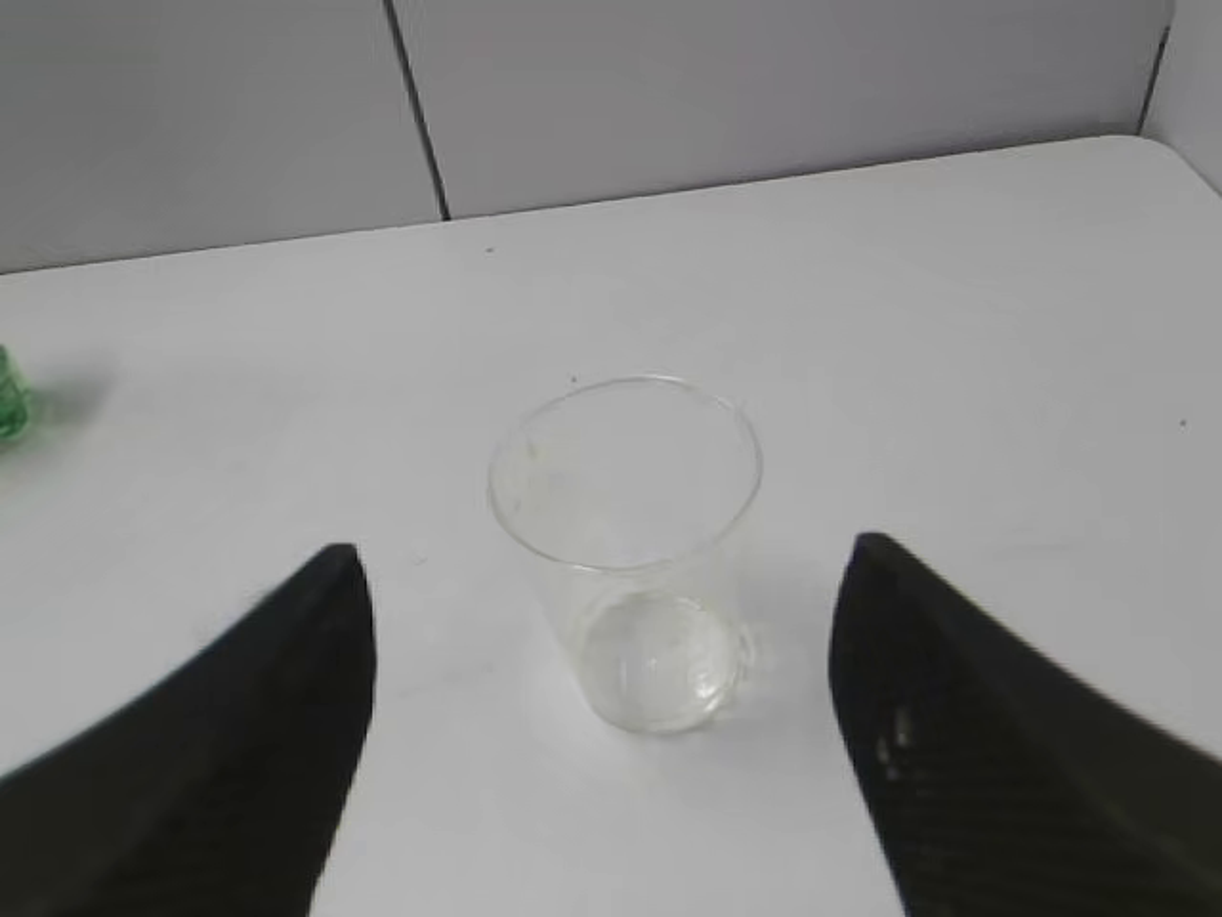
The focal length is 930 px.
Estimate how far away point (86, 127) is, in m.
0.488
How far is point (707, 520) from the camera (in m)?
0.308
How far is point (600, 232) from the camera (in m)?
0.507
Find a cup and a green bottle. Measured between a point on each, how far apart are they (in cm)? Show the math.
Cup: at (625, 486), depth ≈ 30.2 cm
Green bottle: at (14, 392), depth ≈ 43.7 cm
Offset in the image plane ≈ 28.3 cm
Depth offset = 43.7 - 30.2 = 13.5 cm
Total distance = √(offset in the image plane² + depth offset²) = √(28.3² + 13.5²) = 31.4 cm
